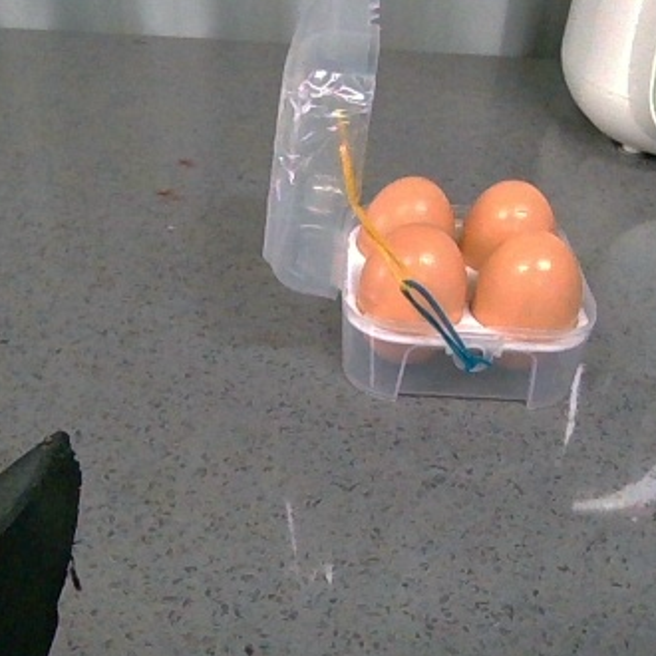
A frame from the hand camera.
1. Shift the hand to face the lid at pixel (328, 70): how much over and up or down? Report lengths in centimetres. Round it.
left: 1; up: 0
